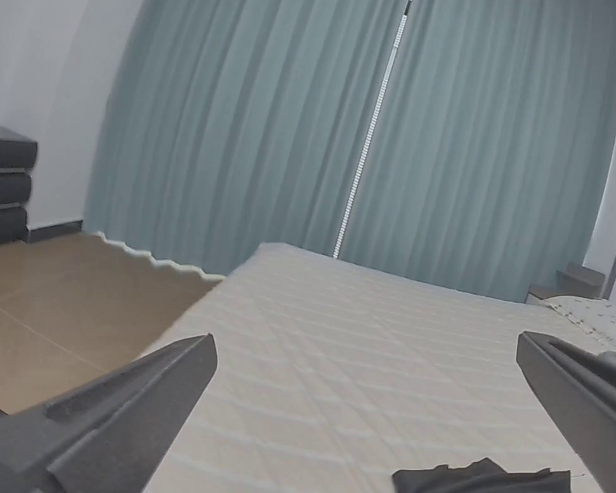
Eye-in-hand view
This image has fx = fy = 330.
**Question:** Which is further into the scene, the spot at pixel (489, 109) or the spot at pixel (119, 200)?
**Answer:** the spot at pixel (119, 200)

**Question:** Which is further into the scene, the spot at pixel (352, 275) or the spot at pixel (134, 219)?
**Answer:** the spot at pixel (134, 219)

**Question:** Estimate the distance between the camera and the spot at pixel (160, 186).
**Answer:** around 6.3 ft

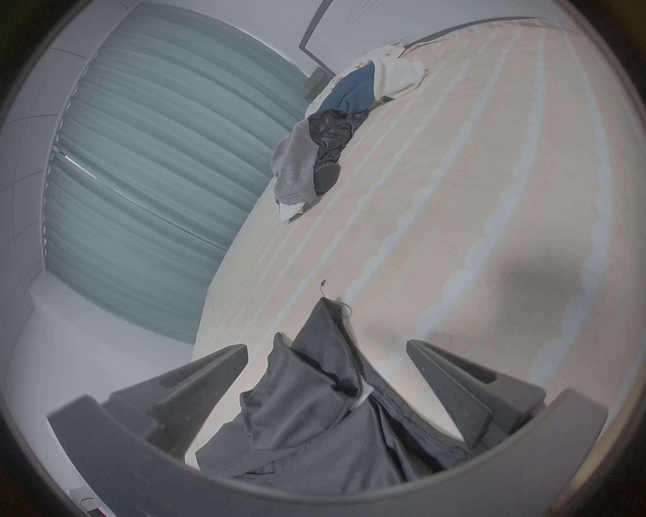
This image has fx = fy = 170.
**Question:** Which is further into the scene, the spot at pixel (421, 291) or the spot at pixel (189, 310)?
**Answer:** the spot at pixel (189, 310)

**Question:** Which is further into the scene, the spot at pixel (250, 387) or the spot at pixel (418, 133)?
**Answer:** the spot at pixel (250, 387)

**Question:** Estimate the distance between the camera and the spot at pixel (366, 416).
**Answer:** around 0.3 ft

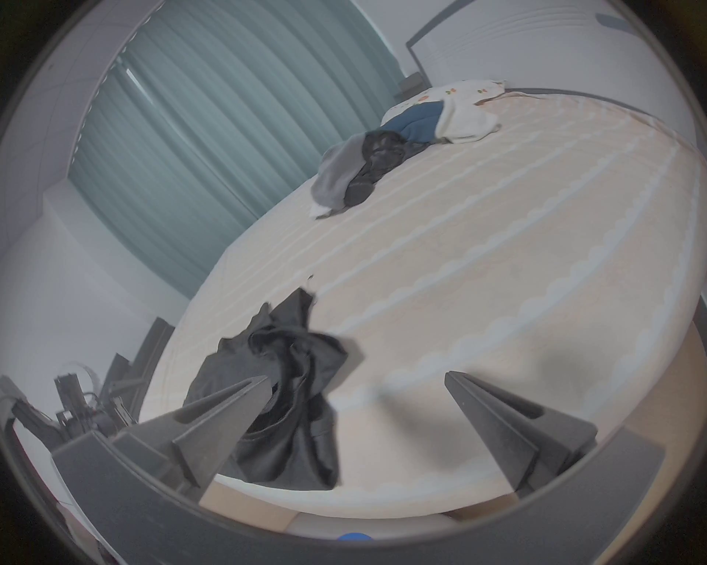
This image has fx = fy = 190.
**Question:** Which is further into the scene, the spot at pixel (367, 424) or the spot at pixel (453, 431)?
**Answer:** the spot at pixel (367, 424)

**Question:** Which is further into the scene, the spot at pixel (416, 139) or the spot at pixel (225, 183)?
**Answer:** the spot at pixel (225, 183)

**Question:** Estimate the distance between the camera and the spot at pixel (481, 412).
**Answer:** around 0.2 ft

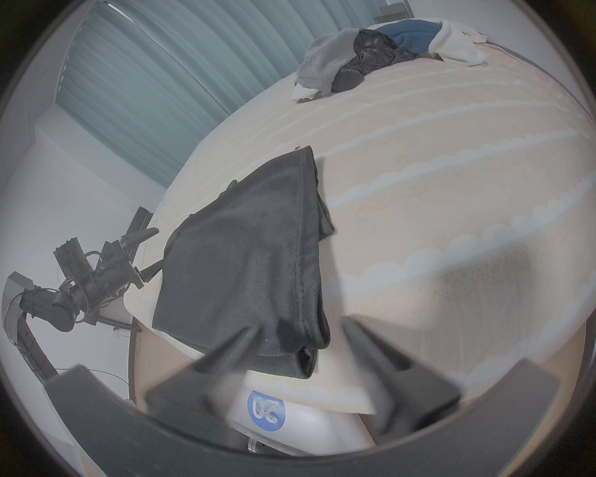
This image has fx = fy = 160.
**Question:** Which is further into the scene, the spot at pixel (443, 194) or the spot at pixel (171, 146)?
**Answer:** the spot at pixel (171, 146)

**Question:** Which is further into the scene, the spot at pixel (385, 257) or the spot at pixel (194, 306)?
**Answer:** the spot at pixel (194, 306)

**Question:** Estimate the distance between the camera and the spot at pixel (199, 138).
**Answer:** around 4.6 ft

